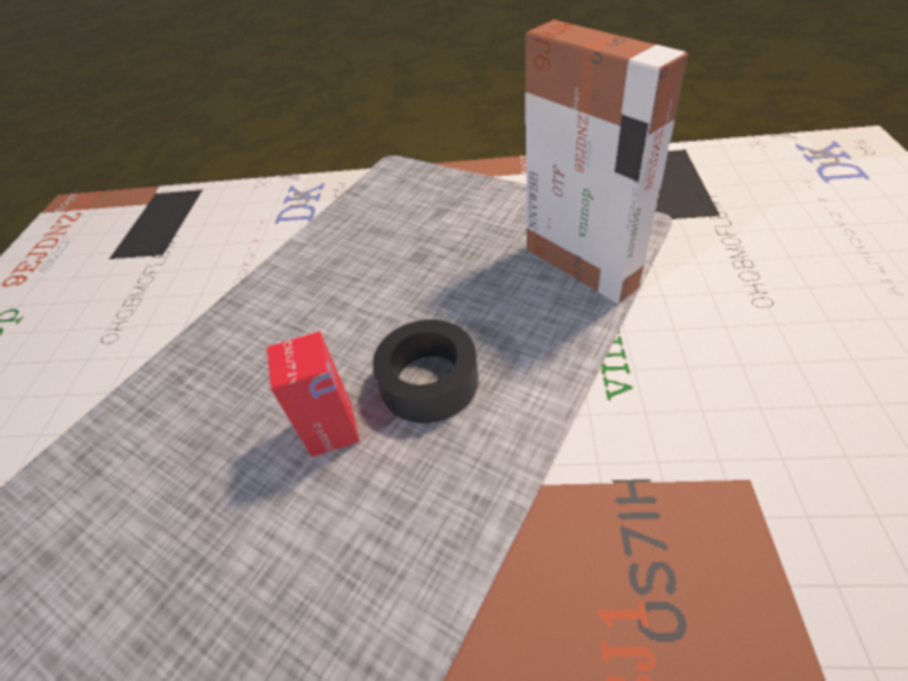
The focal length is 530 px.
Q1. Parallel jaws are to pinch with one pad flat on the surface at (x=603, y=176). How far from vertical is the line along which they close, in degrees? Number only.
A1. 90

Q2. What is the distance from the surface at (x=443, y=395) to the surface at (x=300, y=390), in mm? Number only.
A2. 61

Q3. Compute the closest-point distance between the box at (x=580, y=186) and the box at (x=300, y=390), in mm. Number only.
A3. 140

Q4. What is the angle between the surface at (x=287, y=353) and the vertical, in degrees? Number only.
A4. 90

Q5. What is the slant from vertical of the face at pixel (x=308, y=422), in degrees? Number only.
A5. 0

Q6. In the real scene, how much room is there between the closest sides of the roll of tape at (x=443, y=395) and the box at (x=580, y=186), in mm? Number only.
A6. 80

